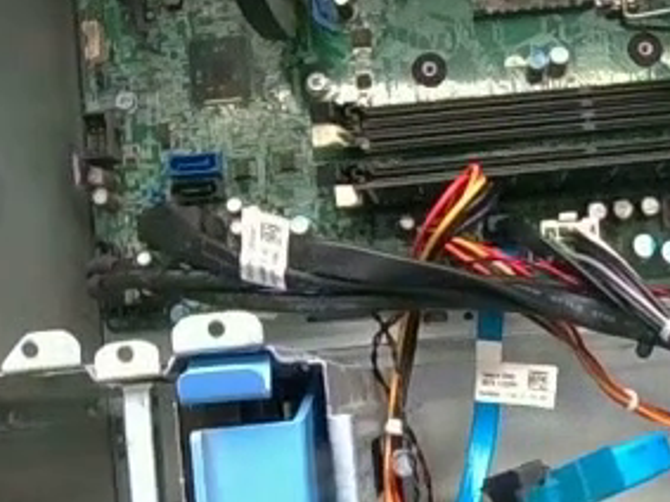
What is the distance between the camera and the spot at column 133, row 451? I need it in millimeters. Around 187 millimeters
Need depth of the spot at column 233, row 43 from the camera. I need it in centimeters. Around 33.9 centimeters
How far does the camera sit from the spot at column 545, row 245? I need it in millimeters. Around 267 millimeters
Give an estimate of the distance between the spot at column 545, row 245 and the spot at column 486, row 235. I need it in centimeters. Around 2.1 centimeters
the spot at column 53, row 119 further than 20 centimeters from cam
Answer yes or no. Yes
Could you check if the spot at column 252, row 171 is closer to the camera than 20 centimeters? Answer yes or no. No
